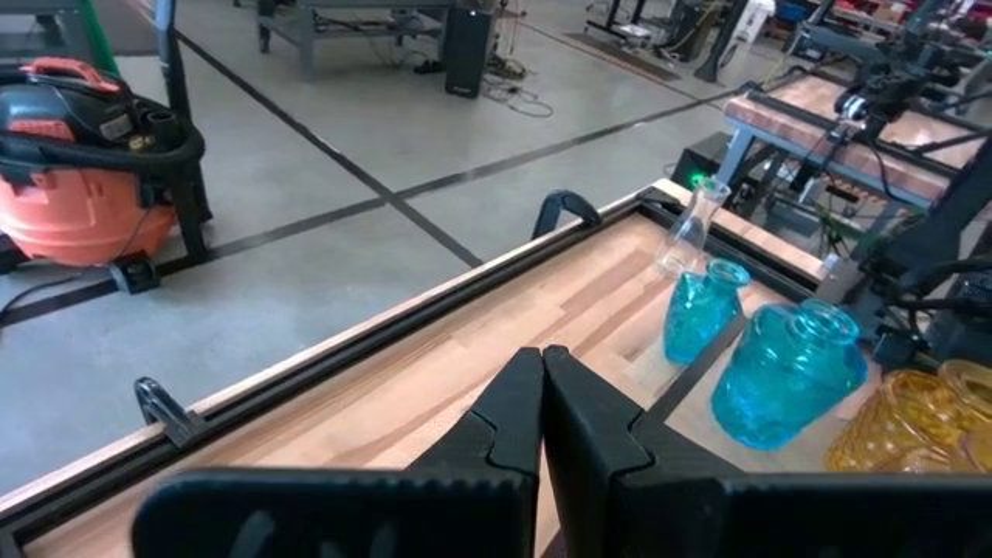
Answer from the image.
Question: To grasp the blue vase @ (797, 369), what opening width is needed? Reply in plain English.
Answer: About 66 millimeters.

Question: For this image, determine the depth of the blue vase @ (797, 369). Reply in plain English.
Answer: It's roughly 290 millimeters from the lens.

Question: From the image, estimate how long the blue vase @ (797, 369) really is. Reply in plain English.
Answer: That's around 102 millimeters.

